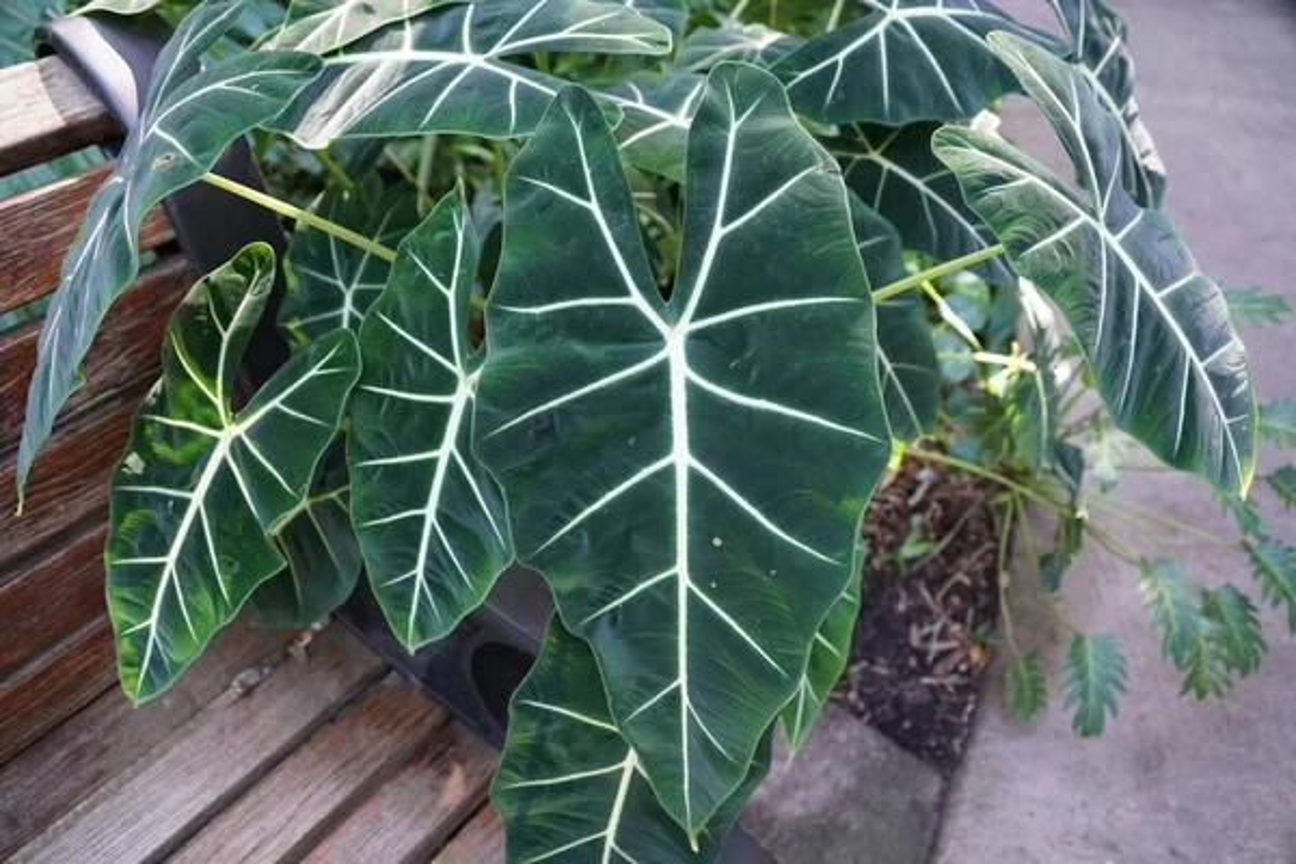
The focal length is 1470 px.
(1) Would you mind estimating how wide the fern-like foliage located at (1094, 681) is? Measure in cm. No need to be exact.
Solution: 5 cm
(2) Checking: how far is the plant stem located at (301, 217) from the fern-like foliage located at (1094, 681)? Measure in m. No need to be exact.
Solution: 0.73 m
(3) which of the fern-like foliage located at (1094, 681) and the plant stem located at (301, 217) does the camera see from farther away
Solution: The fern-like foliage
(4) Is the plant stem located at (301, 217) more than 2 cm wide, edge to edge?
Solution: No
